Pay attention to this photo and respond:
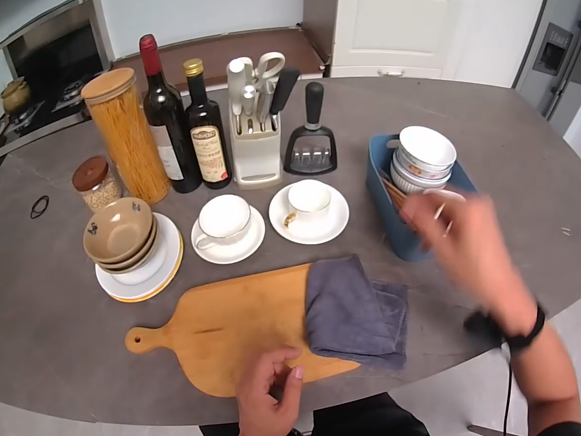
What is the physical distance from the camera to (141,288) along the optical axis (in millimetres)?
463

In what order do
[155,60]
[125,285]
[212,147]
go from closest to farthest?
[155,60] < [125,285] < [212,147]

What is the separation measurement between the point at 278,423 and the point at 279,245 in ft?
0.97

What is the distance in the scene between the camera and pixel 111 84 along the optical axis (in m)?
0.40

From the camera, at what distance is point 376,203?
57.8 cm

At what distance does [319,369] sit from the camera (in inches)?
15.23

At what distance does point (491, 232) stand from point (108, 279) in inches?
22.88

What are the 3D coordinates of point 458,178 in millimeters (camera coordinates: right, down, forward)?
(318, -77, 512)

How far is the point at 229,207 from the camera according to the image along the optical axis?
1.650 ft

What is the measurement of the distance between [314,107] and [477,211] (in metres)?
0.36

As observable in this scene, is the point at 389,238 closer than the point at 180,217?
Yes

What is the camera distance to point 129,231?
0.46 metres

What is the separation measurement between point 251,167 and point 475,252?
44.0 cm

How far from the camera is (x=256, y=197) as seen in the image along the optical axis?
23.09 inches

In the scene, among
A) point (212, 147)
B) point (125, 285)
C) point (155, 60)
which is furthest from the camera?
point (212, 147)

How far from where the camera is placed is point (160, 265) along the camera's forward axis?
48.6 centimetres

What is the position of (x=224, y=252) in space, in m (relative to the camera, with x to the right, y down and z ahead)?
(-0.114, 0.058, 0.510)

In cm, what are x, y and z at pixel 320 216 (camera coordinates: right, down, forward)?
(5.3, -0.2, 54.0)

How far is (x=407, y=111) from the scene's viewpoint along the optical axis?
0.81 meters

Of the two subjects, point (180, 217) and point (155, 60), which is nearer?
point (155, 60)

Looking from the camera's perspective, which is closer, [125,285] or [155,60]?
[155,60]

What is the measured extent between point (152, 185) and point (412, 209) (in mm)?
503

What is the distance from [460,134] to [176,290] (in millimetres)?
805
